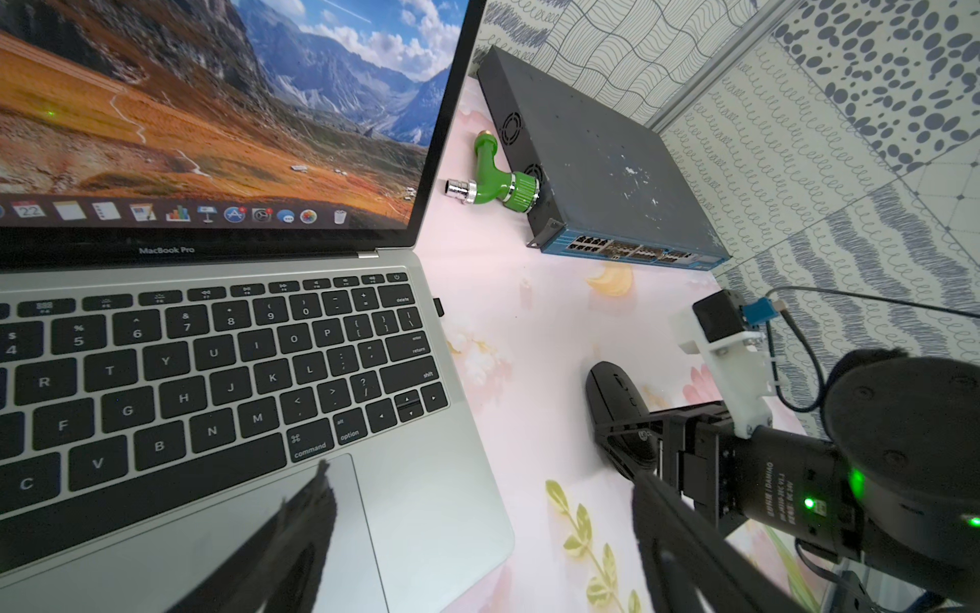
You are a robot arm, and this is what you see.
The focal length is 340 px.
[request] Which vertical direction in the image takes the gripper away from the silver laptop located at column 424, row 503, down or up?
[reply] up
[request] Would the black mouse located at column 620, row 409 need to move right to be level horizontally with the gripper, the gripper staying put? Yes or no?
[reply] no
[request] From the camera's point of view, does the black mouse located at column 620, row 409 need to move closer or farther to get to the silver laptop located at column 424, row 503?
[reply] closer
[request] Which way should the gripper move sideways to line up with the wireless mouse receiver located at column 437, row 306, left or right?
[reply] left
